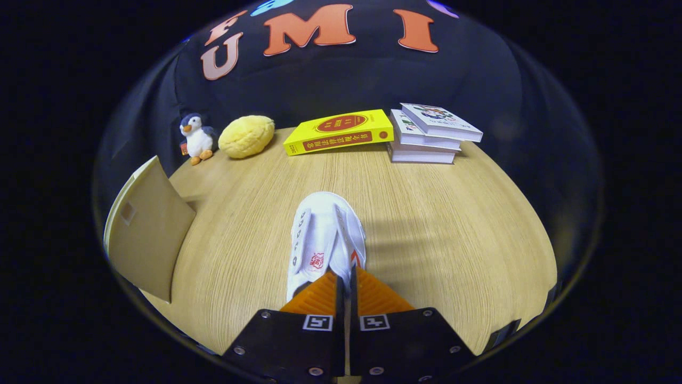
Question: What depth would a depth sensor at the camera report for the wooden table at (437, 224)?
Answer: 236 mm

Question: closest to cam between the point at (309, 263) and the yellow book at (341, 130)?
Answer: the point at (309, 263)

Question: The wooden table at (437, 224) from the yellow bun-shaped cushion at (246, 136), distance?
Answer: 484 mm

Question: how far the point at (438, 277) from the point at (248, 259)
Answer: 258 mm

